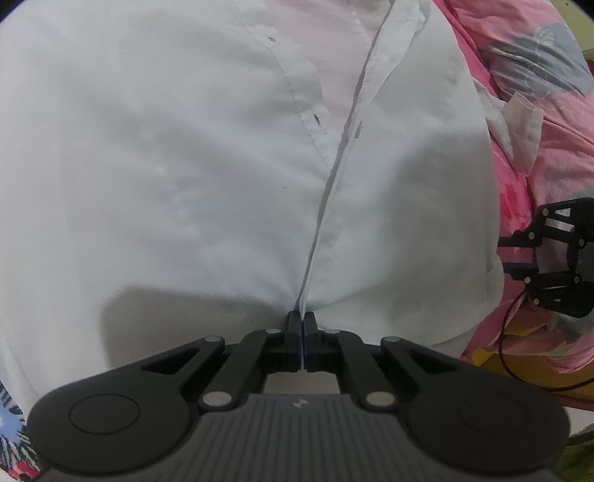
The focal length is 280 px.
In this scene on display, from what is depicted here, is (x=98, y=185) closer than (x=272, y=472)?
No

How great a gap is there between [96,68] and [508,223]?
0.49 m

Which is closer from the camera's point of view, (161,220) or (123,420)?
(123,420)

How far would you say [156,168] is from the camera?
0.415 feet

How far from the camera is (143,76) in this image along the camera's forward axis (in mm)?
120

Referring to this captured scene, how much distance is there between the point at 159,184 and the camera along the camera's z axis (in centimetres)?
12.8

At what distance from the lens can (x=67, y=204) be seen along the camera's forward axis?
108 millimetres

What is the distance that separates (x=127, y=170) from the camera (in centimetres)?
12.1

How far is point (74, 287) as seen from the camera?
108mm

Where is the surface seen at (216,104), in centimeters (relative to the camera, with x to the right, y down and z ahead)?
(-4.8, -8.3, 13.8)

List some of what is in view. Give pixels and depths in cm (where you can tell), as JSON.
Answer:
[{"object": "white button-up shirt", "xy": [208, 156], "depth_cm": 13.5}, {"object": "pink flowered bedcover", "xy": [535, 62]}, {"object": "black cable", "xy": [500, 347]}]

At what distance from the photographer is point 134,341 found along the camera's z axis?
12.1 centimetres

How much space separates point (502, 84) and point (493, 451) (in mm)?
567

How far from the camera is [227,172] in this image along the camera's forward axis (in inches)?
5.45

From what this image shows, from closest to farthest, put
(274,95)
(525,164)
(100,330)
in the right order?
1. (100,330)
2. (274,95)
3. (525,164)

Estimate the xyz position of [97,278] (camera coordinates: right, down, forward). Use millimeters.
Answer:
(-105, 14, 114)

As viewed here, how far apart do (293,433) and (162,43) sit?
0.671ft

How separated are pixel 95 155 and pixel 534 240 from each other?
0.38m
